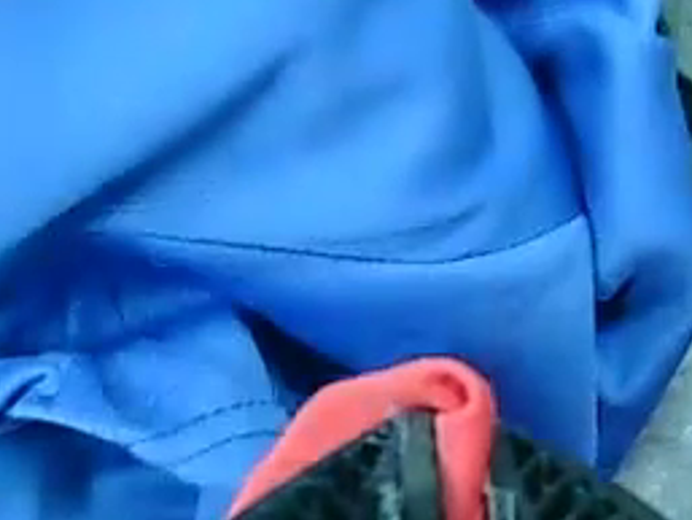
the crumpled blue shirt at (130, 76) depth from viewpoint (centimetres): 14.7
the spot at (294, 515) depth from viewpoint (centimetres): 11.2
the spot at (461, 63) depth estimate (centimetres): 16.0
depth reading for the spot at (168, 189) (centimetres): 15.7
